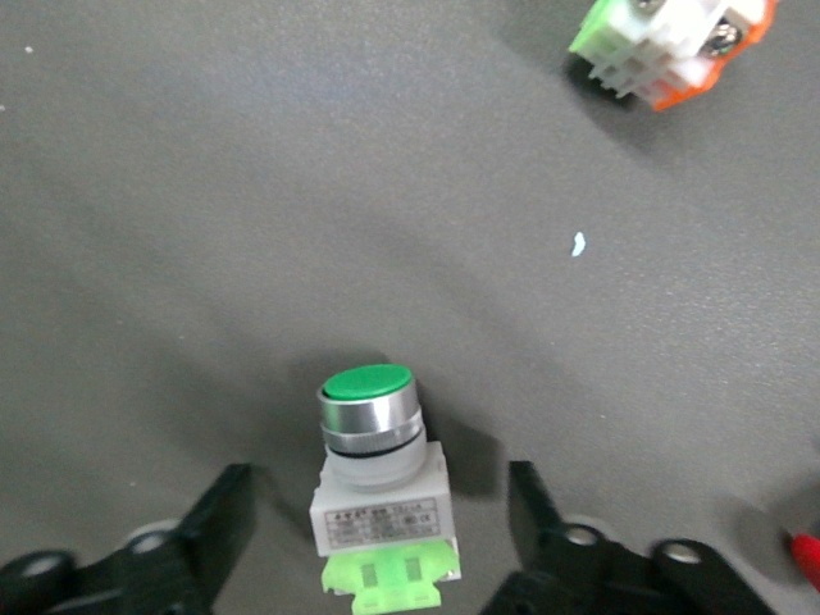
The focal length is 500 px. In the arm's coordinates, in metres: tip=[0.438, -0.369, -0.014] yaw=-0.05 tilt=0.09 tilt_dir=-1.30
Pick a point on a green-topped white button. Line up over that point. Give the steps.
Green-topped white button: pixel (381, 478)
Going straight down, the gripper lands at: (382, 500)
Gap right in the picture ≈ 0.001 m
Gap up in the picture ≈ 0.025 m
Picture right, in the arm's axes = (cos(yaw), sin(yaw)) = (cos(-0.05), sin(-0.05)) = (0.999, -0.050)
Picture up, in the arm's axes = (-sin(yaw), cos(yaw)) = (0.050, 0.999)
Move = gap right * picture right + gap up * picture up = 0.001 * (0.999, -0.050) + 0.025 * (0.050, 0.999) = (0.002, 0.025) m
Goal = tip + move = (0.438, -0.369) + (0.002, 0.025) = (0.440, -0.344) m
Distance to move = sqrt(0.002^2 + 0.025^2) = 0.025 m
Lined up already (within 0.02 m)? 0.025 >= 0.02, so no
